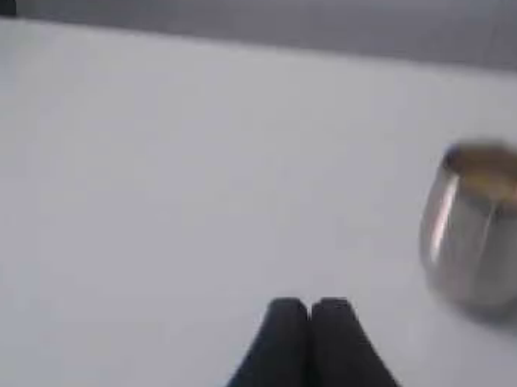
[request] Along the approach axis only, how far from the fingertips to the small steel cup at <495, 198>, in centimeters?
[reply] 26.0
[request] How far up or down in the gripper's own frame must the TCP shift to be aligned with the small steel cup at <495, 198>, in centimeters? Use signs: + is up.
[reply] -8.7
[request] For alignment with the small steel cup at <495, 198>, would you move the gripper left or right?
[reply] right
